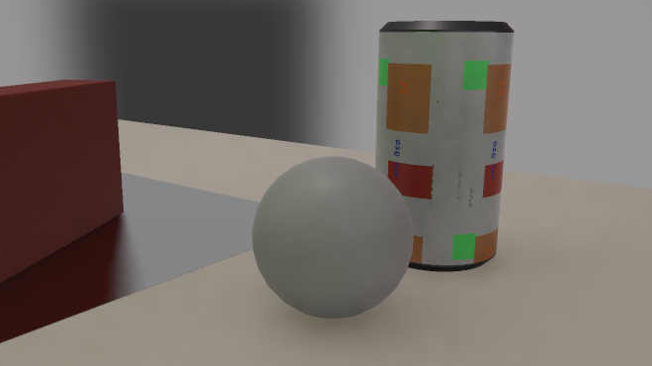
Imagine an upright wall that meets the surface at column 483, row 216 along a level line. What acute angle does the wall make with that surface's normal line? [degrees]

roughly 90 degrees

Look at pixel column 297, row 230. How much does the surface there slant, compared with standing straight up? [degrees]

roughly 20 degrees

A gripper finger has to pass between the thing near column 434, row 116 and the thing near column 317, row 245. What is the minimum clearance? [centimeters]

roughly 3 centimetres

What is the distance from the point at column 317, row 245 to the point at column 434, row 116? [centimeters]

roughly 10 centimetres

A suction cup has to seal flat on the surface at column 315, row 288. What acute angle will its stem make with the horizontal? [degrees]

roughly 17 degrees

